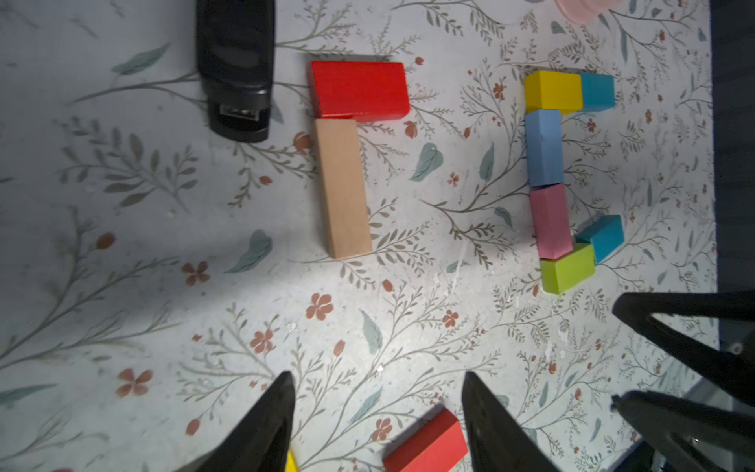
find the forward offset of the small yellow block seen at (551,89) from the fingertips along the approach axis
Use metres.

0.196 m

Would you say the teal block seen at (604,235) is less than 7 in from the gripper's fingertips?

No

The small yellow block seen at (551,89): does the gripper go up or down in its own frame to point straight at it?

Up

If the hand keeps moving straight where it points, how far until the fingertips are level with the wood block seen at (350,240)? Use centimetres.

7.5 cm

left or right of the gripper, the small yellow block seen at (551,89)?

Right

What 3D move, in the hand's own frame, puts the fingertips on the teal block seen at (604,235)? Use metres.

0.233 m right, then 0.033 m down, then 0.178 m forward

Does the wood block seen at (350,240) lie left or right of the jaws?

Left

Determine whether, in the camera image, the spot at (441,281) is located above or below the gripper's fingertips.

Above

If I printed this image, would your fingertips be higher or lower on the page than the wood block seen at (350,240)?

Lower

